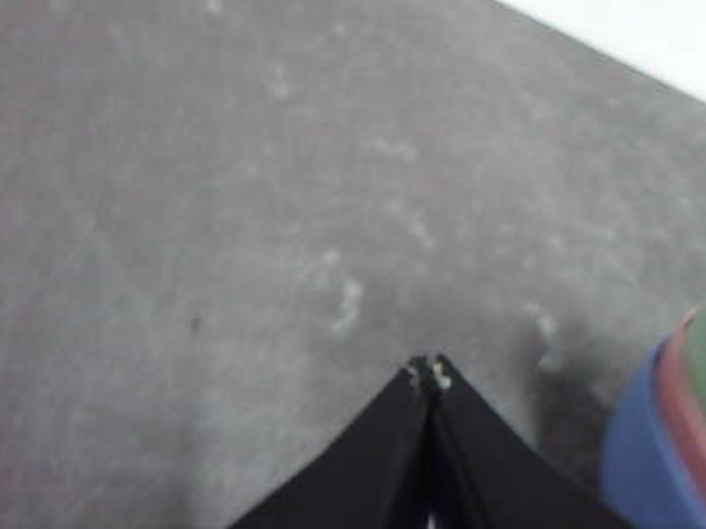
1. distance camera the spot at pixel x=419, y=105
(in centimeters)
55.4
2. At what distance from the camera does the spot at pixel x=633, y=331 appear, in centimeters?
47.9
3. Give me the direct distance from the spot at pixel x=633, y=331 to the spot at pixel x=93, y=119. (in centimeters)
32.6
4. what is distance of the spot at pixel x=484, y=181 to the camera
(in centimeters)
52.2
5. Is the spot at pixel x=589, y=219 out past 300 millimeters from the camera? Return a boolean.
true
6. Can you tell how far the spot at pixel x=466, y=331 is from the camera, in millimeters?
398
